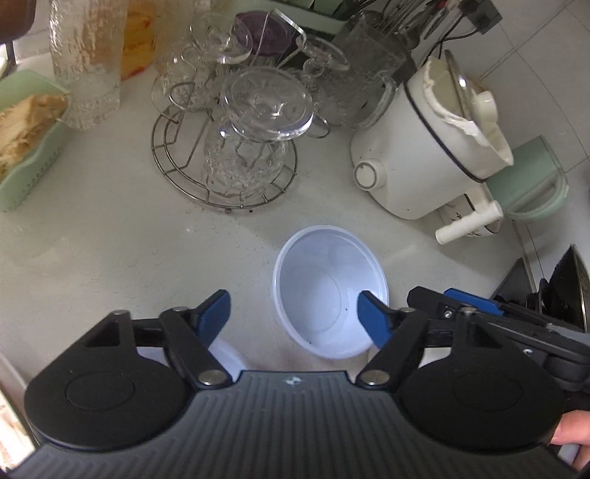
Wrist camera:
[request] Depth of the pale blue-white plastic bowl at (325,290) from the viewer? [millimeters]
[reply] 277 mm
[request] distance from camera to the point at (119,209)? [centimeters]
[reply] 21.4 cm
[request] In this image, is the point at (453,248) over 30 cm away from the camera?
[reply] yep
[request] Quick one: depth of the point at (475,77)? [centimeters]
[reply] 63.6 cm
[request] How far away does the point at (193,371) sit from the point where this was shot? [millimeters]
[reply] 61 mm
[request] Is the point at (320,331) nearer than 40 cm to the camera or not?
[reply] yep
